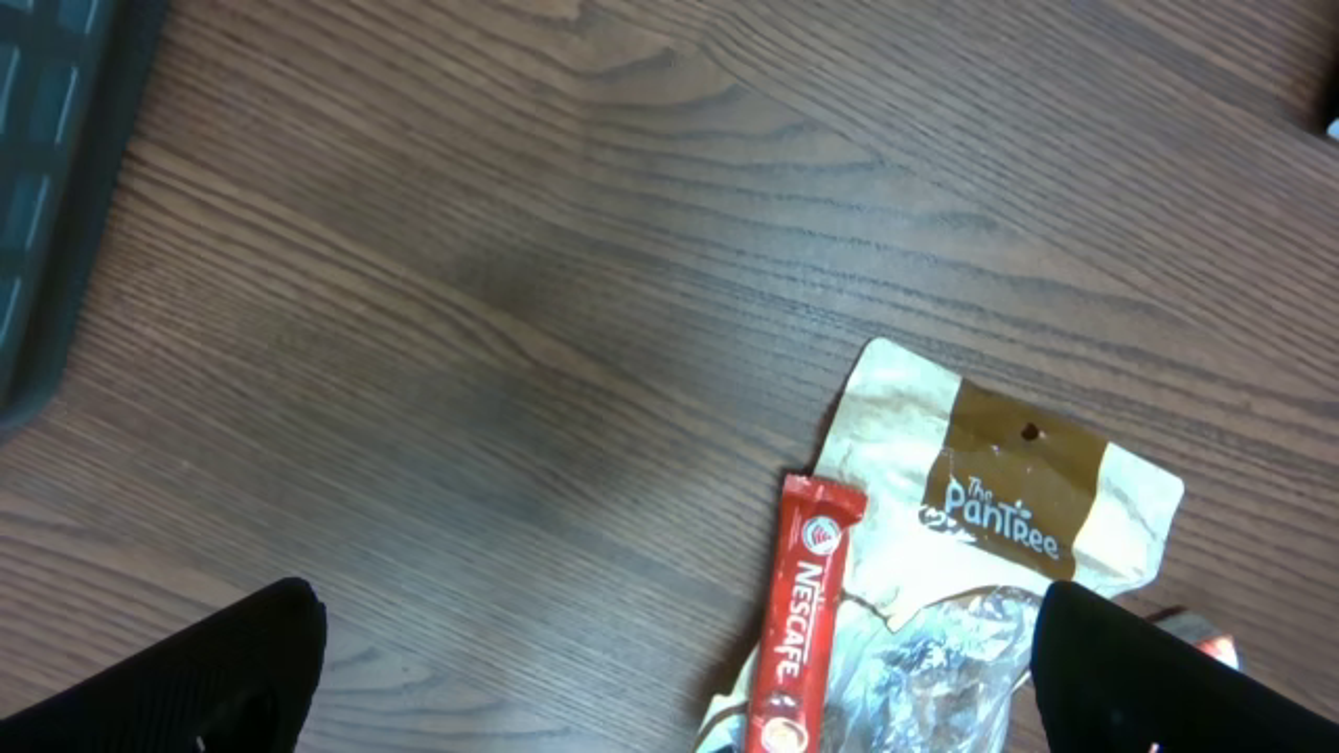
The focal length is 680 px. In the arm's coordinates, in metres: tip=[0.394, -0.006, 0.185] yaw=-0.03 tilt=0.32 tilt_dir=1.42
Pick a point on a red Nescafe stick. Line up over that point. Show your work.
Red Nescafe stick: pixel (821, 503)
Going straight down, the gripper lands at: (652, 393)
Gap right in the image ≈ 0.069 m
Gap up in the image ≈ -0.042 m
Image right, in the arm's axes = (cos(yaw), sin(yaw)) = (cos(-0.03), sin(-0.03)) = (1.000, -0.030)
Image up, in the arm's axes = (-sin(yaw), cos(yaw)) = (0.030, 1.000)
Move = gap right × image right + gap up × image up = 0.069 × (1.000, -0.030) + (-0.042) × (0.030, 1.000) = (0.068, -0.044) m
Goal = tip + move = (0.394, -0.006) + (0.068, -0.044) = (0.462, -0.050) m
Distance to move = √(0.068² + (-0.044)²) = 0.081 m
Lined up before the move (within 0.02 m)? 0.081 ≥ 0.02, so no
